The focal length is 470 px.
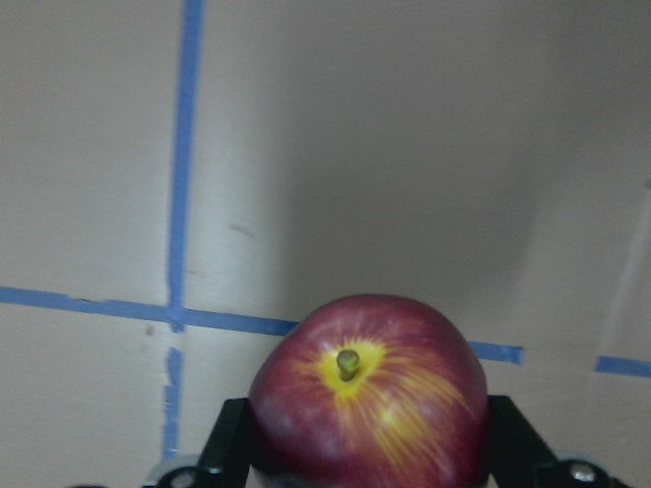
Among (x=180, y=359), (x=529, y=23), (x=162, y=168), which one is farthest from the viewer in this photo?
(x=180, y=359)

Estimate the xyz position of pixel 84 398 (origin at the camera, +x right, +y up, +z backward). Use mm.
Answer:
(-150, -94, -290)

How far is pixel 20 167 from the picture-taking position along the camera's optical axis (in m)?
0.255

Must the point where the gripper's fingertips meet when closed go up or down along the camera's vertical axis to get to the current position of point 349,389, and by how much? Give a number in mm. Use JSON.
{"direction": "up", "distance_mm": 20}

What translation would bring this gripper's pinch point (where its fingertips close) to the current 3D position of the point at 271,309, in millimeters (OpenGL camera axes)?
(-45, 21, -106)

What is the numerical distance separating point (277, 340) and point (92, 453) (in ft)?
0.487

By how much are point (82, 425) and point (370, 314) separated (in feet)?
0.813

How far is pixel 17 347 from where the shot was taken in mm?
284

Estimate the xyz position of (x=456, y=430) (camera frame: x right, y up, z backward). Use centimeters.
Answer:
(3.2, -4.6, -11.8)

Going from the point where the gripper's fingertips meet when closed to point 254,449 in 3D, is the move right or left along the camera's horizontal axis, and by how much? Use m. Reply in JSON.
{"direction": "left", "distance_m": 0.034}

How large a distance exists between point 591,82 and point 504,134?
4.6 cm

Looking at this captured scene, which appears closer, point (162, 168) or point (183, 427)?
point (162, 168)

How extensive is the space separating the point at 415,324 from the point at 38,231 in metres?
0.230

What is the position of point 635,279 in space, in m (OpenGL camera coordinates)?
(0.161, -0.017, -0.247)

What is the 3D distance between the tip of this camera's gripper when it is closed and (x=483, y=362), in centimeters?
13.0

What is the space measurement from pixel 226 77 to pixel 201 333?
142 mm

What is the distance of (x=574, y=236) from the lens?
0.243m

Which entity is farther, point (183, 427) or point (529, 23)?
point (183, 427)

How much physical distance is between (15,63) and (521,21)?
0.825ft

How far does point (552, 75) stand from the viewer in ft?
0.736

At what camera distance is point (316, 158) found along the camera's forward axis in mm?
243

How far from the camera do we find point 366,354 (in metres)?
0.129

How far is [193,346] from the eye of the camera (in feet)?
0.904

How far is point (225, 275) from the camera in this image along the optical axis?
26.3cm

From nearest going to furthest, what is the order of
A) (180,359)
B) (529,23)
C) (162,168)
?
(529,23) → (162,168) → (180,359)

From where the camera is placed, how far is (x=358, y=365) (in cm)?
12.7

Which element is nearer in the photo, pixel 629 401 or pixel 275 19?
pixel 275 19
